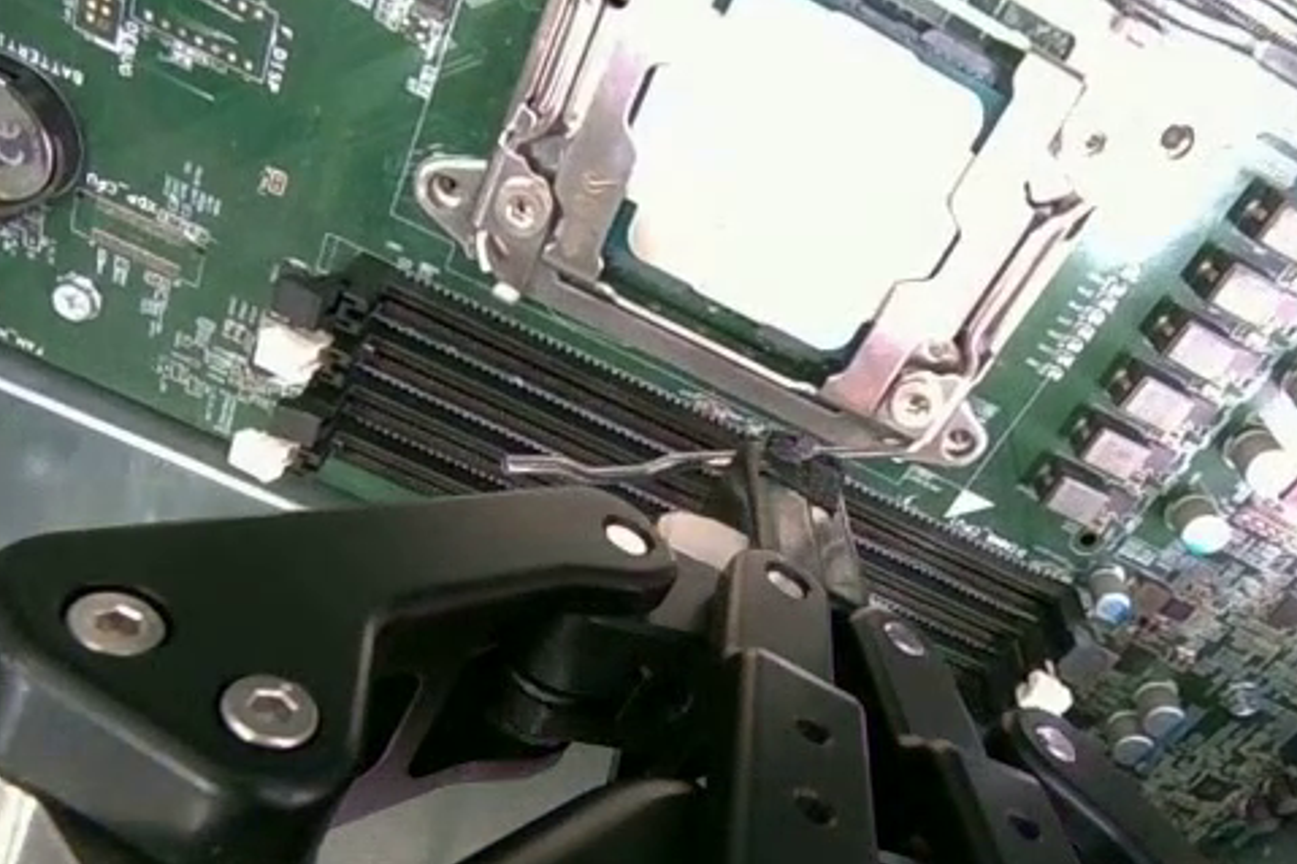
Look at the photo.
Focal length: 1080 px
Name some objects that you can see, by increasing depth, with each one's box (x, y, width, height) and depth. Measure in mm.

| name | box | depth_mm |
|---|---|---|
| cylindrical capacitor | [1167, 490, 65, 65] | 181 |
| cylindrical capacitor | [1089, 566, 46, 60] | 193 |
| cylindrical capacitor | [1135, 680, 51, 59] | 207 |
| cylindrical capacitor | [1221, 680, 46, 40] | 211 |
| cylindrical capacitor | [1105, 710, 51, 56] | 213 |

